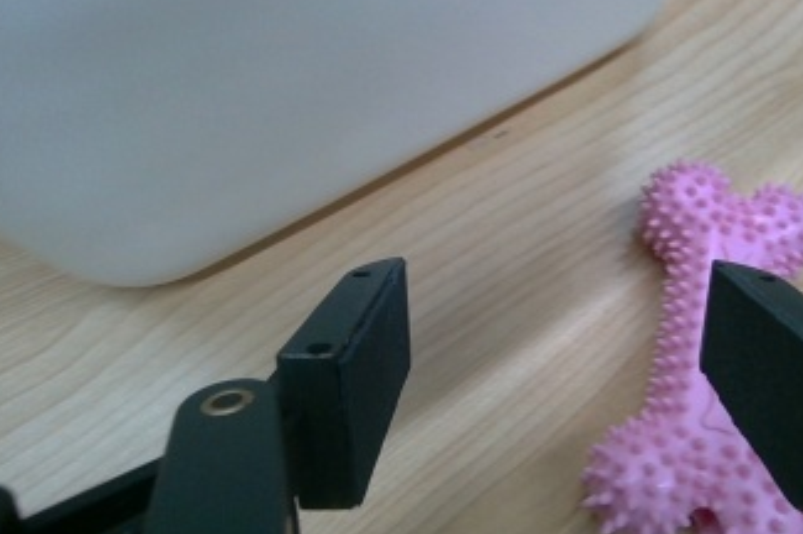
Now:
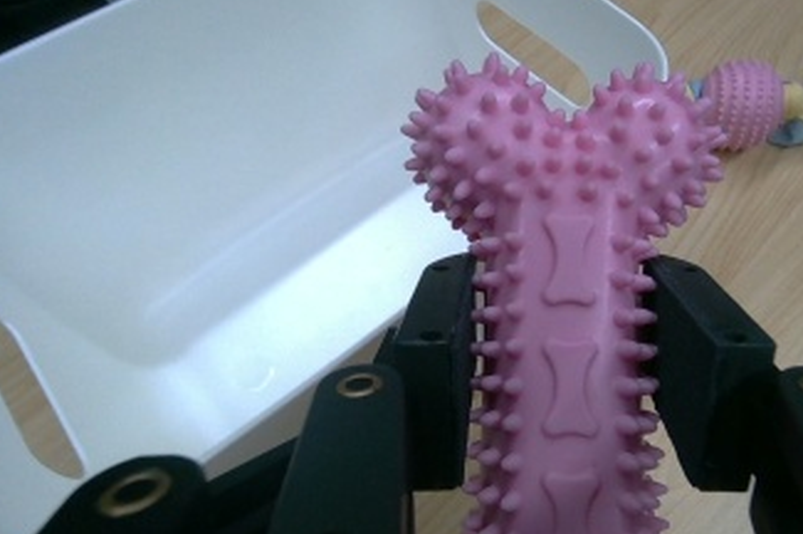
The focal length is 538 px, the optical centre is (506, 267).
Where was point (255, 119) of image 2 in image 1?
out of view
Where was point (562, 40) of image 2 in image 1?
out of view
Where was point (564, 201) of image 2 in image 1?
moved
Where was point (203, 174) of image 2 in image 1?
out of view
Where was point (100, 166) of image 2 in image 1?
out of view
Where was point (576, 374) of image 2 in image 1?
moved
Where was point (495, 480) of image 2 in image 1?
on the gripper
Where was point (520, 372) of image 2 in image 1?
moved
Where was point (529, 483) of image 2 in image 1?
moved
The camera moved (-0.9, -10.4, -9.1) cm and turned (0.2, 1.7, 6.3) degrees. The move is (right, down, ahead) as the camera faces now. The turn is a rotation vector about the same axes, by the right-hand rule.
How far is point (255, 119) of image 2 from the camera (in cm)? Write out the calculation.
In image 1: out of view, so can't triangulate
Estimated depth ~ 28.4 cm
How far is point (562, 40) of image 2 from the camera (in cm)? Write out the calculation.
In image 1: out of view, so can't triangulate
Estimated depth ~ 24.7 cm
